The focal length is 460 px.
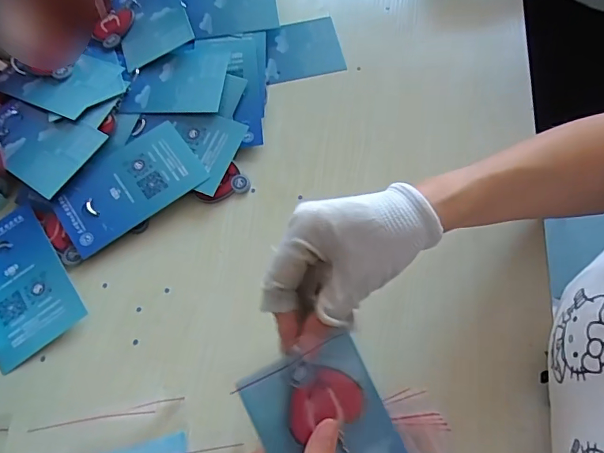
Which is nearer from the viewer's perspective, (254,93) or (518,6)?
(254,93)

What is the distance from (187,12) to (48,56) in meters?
0.178

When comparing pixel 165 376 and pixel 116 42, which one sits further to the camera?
pixel 116 42

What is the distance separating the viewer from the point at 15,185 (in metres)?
0.459

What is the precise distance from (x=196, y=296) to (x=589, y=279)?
292mm

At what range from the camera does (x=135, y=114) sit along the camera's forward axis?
1.547 feet

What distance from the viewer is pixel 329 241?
0.902 ft

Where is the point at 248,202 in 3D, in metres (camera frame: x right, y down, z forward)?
(-0.051, -0.023, 0.439)

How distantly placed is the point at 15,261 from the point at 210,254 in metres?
0.174

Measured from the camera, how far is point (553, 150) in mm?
344

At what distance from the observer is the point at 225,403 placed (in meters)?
0.357

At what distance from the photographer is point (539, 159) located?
33.3cm

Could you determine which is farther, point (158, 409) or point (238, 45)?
point (238, 45)

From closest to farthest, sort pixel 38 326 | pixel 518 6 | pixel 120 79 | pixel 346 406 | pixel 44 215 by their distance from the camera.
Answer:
pixel 346 406, pixel 38 326, pixel 44 215, pixel 120 79, pixel 518 6

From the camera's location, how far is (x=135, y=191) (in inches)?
17.22

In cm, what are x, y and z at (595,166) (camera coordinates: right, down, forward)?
(22.4, -4.6, 34.8)

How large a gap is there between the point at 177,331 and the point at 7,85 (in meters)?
0.346

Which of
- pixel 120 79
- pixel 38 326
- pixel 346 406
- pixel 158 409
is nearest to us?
pixel 346 406

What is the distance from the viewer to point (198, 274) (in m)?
0.408

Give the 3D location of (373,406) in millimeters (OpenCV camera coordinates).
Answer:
(46, 115, 295)

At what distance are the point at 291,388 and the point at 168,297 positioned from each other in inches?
6.46

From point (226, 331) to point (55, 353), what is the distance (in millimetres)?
139

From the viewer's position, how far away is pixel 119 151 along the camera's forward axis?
456mm
